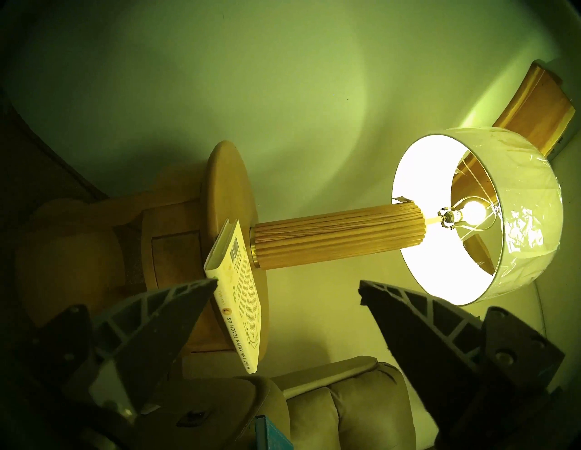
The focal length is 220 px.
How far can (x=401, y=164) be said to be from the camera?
0.657 meters

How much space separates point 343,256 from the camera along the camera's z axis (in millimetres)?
533

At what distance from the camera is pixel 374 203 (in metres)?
1.199

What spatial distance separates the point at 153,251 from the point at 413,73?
28.83 inches

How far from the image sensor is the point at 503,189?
0.340m

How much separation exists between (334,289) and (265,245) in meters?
0.904

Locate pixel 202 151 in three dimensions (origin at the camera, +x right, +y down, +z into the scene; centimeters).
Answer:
(-28.1, -23.4, 69.6)

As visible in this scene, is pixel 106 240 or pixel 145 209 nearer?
pixel 145 209

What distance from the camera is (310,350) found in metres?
1.143

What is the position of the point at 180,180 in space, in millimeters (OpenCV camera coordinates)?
(-188, -76, 369)

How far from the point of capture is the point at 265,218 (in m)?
1.160

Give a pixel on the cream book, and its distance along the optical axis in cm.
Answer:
[242, 301], 28.3 cm

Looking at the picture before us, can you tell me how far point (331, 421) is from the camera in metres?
0.592

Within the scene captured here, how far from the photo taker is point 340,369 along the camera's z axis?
78.5 cm

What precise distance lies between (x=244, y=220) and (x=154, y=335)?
42.3 cm

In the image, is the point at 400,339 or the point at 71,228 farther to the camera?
the point at 71,228

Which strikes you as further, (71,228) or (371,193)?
(371,193)

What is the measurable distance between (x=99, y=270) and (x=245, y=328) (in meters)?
0.643
